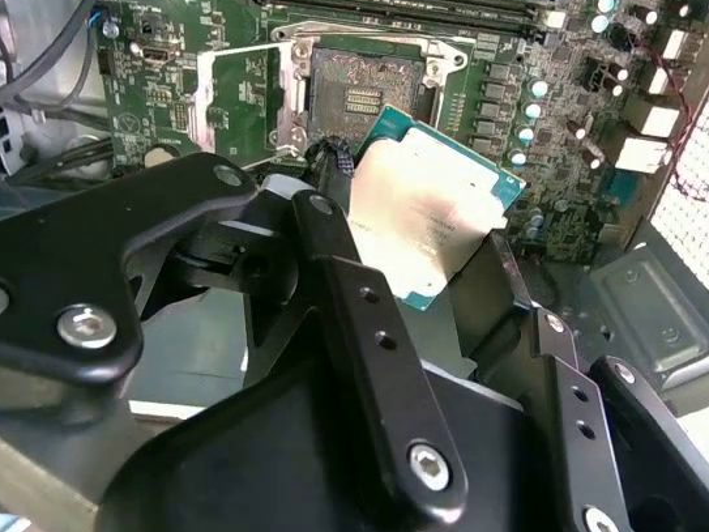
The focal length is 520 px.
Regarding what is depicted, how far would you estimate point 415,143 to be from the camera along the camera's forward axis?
0.454 feet

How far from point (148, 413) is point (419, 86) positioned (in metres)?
0.204

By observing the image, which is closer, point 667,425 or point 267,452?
point 267,452

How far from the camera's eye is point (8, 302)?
0.206 ft

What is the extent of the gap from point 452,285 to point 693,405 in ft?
0.406

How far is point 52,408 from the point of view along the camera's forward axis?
0.062 metres

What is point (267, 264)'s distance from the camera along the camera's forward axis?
11.1 centimetres

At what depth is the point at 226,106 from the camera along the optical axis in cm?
28.9

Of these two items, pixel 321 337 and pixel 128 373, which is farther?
pixel 321 337

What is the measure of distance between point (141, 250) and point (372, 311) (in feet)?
0.126

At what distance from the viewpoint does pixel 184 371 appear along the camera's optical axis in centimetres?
22.8

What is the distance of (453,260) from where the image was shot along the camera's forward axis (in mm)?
159

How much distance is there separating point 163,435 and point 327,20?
24.3 cm

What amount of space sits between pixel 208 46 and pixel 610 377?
250mm

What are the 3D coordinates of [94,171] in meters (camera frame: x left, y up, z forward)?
(0.167, 0.061, 0.335)

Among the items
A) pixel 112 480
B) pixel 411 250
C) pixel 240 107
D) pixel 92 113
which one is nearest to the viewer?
pixel 112 480

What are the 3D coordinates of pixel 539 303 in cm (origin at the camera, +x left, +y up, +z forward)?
(-10.8, -2.2, 29.7)

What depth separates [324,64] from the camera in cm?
27.0

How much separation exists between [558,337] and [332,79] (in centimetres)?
20.4

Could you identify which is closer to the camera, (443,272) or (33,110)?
(443,272)

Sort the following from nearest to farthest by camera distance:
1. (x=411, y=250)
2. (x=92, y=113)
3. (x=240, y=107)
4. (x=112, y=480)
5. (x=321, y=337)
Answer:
(x=112, y=480) < (x=321, y=337) < (x=411, y=250) < (x=240, y=107) < (x=92, y=113)

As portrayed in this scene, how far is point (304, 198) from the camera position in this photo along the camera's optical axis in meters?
0.116

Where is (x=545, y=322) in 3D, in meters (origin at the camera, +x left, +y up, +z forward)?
(-0.046, -0.013, 0.123)
